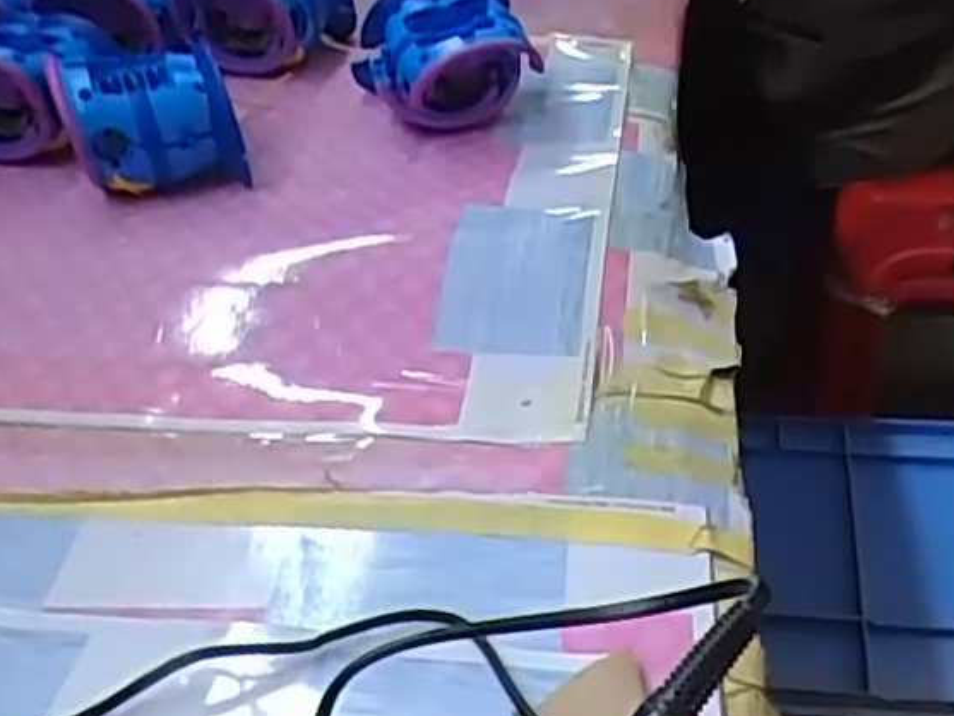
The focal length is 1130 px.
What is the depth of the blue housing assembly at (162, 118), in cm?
60.9
